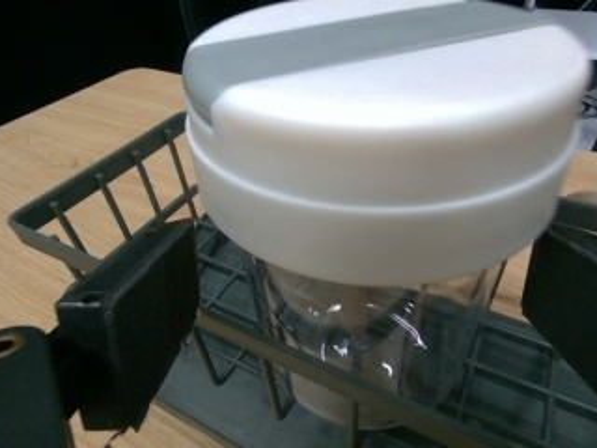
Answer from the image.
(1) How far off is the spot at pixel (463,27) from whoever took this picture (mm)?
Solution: Approximately 81 mm
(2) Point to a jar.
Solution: (374,280)
